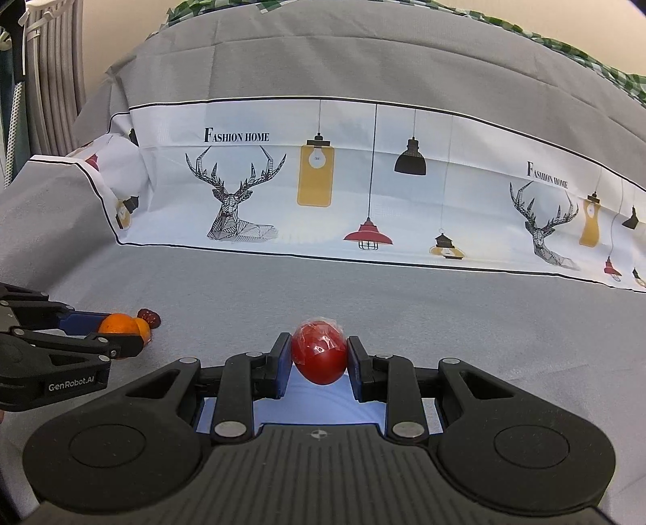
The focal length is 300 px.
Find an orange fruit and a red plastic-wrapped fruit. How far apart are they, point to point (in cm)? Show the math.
Orange fruit: pixel (117, 323), depth ≈ 19.4 cm
Red plastic-wrapped fruit: pixel (319, 352), depth ≈ 12.7 cm
Difference across the image ≈ 15.7 cm
Depth difference = 19.4 - 12.7 = 6.7 cm
Straight-line distance = sqrt(difference across the image^2 + depth difference^2) = sqrt(15.7^2 + 6.7^2) = 17.1 cm
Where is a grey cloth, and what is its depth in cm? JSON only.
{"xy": [568, 341], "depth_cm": 32.3}
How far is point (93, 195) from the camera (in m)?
0.396
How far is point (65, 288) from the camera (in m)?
0.353
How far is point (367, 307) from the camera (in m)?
0.383
